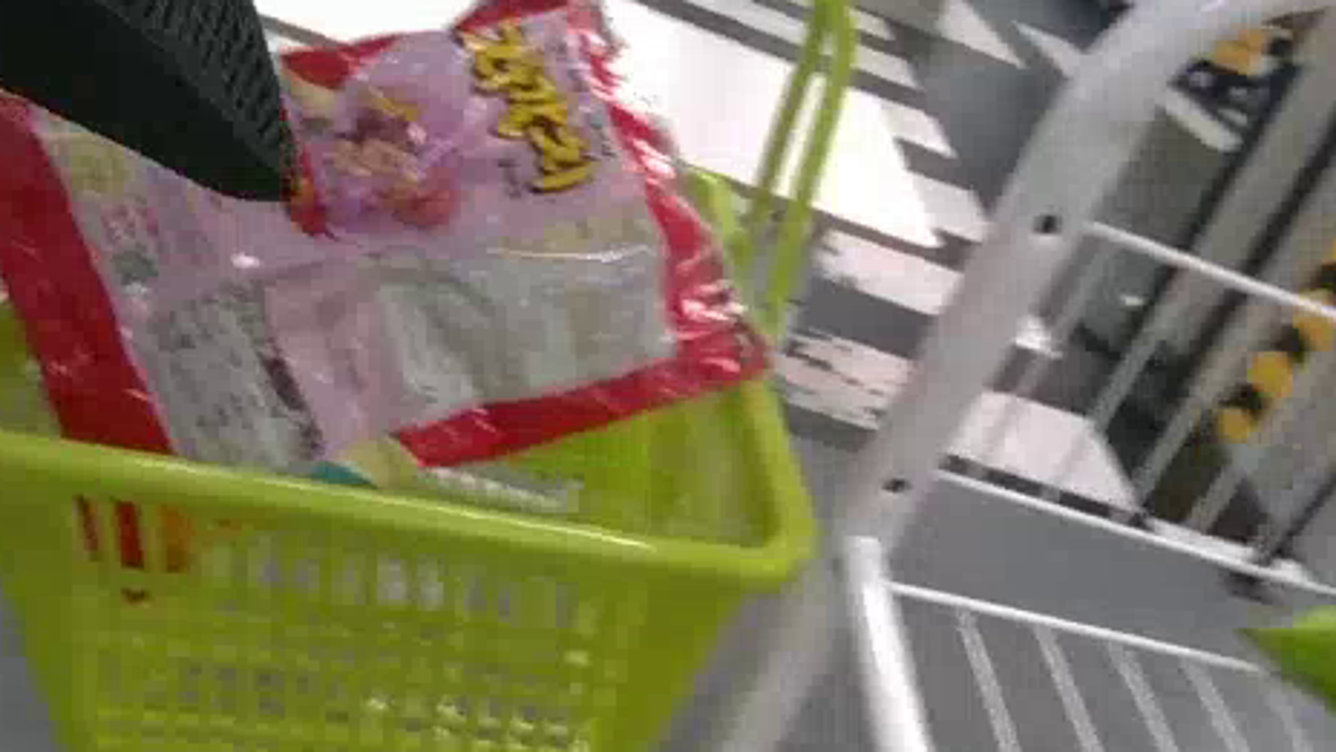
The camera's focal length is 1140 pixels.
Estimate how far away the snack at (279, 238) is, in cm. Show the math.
True size ≈ 19.7 cm
Edge pixels: (7, 287), (676, 168)
Size in the image = sqrt((676 - 7)^2 + (287 - 168)^2) = 680 px
Distance from the camera = focal length * true size / size in the image = 1140 * 19.7 / 680 = 33.0 cm
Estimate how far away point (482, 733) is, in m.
0.383
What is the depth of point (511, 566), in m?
0.324
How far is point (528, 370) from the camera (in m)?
0.354
